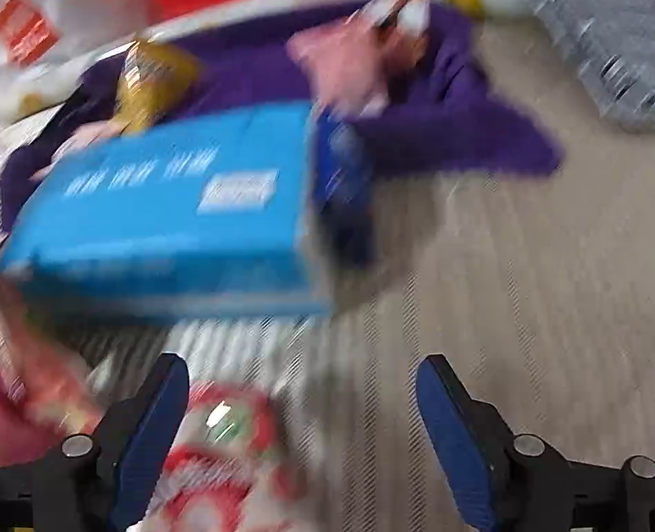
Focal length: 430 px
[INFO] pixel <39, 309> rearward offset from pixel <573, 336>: 1 inch.
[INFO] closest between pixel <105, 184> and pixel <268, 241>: Pixel <268, 241>.
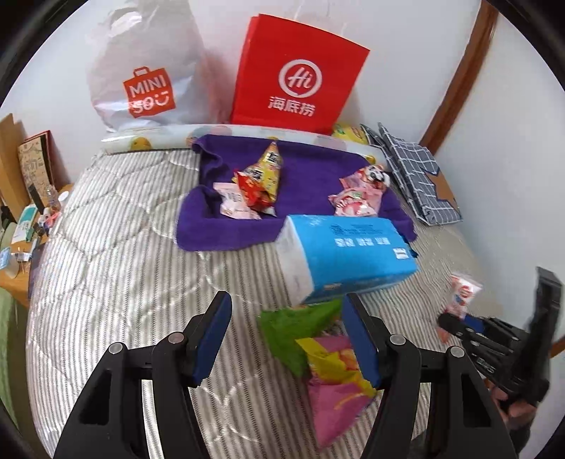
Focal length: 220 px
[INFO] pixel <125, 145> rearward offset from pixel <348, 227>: 2 inches.
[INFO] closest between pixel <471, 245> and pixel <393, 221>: Pixel <393, 221>.
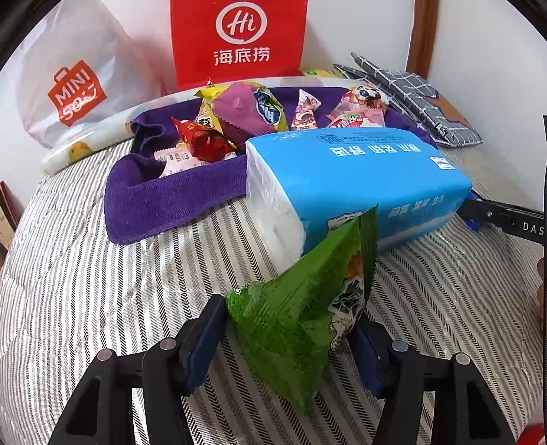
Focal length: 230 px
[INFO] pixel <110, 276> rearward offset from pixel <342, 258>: 2 inches.
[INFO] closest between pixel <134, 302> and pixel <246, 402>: Pixel <246, 402>.
